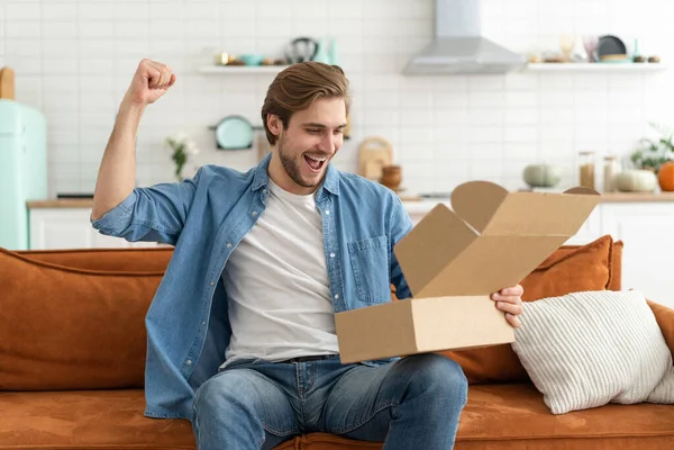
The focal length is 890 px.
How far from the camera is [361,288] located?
2266 millimetres

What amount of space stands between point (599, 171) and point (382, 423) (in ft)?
13.3

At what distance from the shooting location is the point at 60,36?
5.46m

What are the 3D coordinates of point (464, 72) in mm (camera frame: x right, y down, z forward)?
(792, -946, 5527)

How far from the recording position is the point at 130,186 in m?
2.08

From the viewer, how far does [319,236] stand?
90.4 inches

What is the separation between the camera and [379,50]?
5555 mm

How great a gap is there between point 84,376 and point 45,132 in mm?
3338

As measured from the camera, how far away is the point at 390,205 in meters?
2.39

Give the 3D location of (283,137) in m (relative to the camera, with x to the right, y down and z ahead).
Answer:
(-0.14, -0.22, 2.28)

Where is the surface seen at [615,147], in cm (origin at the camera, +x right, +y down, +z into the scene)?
(175, -49, 561)

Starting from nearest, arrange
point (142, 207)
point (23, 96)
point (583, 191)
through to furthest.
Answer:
point (583, 191) < point (142, 207) < point (23, 96)

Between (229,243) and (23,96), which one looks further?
(23,96)

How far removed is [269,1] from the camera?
551 cm

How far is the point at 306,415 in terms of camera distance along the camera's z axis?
2.08 meters

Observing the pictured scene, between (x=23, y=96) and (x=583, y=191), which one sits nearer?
(x=583, y=191)

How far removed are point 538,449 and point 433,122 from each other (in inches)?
146

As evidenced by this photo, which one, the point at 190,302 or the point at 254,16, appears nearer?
the point at 190,302

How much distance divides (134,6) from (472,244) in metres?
4.35

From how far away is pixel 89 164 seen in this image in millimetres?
5512

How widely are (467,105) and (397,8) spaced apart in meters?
0.75

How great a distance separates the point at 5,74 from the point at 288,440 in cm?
382

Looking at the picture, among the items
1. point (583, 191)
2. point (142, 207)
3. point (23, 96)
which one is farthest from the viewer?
point (23, 96)
